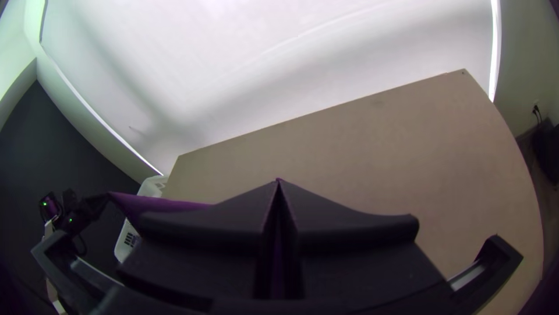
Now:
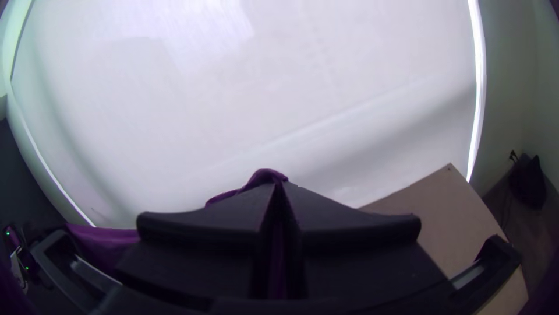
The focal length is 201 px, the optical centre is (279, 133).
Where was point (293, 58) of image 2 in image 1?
out of view
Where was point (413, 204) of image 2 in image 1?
[427, 93]
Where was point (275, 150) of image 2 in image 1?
[299, 32]
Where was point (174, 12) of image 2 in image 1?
out of view
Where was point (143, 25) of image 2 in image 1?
out of view
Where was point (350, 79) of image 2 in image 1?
out of view
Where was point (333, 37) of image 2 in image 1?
out of view
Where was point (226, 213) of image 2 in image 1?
on the gripper
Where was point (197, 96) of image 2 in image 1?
out of view
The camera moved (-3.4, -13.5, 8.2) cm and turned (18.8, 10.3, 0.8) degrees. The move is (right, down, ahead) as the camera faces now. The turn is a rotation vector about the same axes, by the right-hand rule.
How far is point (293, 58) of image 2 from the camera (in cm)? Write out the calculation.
In image 1: out of view, so can't triangulate
Depth ~ 35.5 cm
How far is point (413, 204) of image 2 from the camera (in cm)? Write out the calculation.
In image 1: (427, 93)
Lens distortion: too large to triangulate
Depth ~ 39.0 cm
